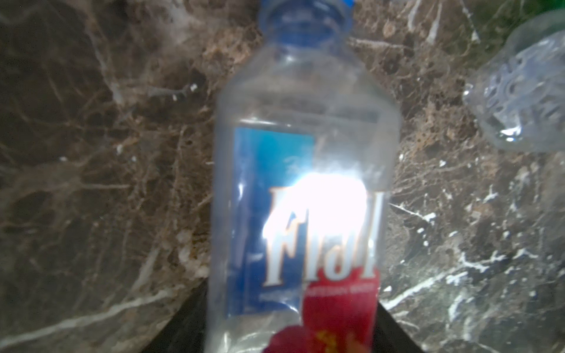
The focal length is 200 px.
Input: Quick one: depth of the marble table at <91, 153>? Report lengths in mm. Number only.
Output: 82
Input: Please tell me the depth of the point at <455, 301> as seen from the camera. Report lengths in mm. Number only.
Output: 146
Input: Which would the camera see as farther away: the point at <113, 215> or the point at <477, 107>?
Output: point at <477, 107>
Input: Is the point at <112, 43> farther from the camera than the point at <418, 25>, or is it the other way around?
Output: point at <418, 25>
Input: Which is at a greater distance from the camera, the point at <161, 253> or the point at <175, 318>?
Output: point at <161, 253>
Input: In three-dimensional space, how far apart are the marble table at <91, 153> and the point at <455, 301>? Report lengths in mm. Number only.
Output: 238
